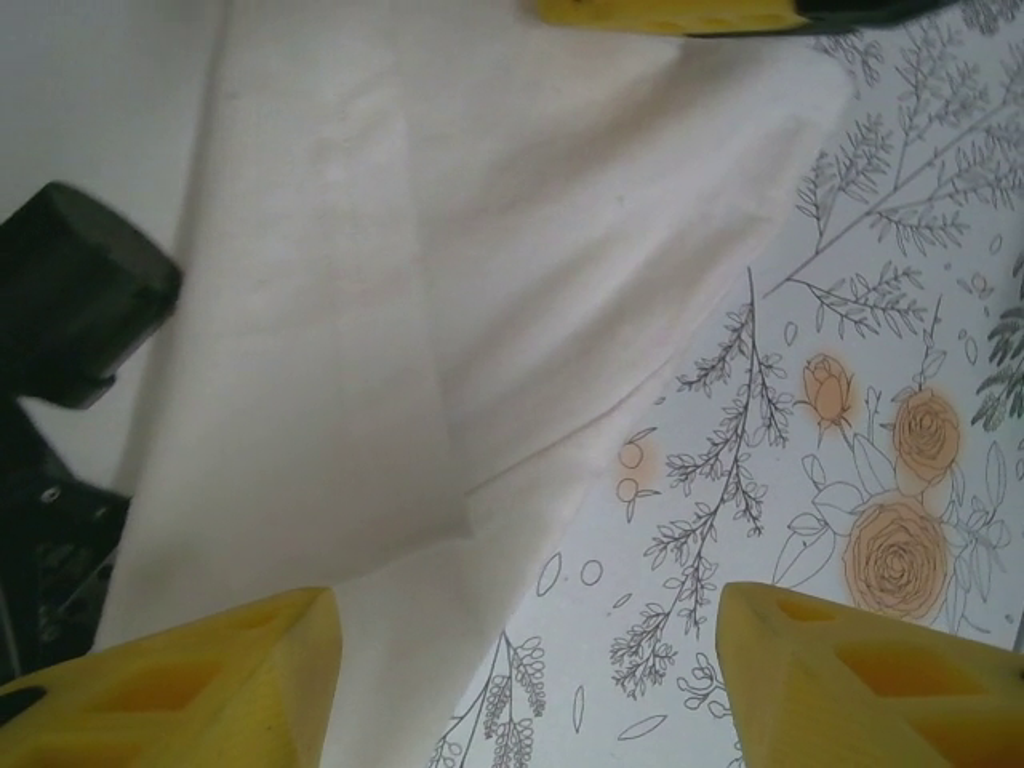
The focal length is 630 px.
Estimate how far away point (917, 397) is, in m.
0.19
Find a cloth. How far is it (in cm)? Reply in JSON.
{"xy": [471, 220], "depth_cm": 15.8}
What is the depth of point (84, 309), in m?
0.13
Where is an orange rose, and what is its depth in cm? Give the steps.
Pixel: (925, 431)
Opposite edges: (926, 389), (926, 488)
Apparent size = 488 − 389 = 99 px
Actual size ≈ 3.1 cm
Distance from the camera = focal length × actual size / apparent size = 630 × 3.1 / 99 = 19.7 cm
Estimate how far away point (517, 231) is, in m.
0.16
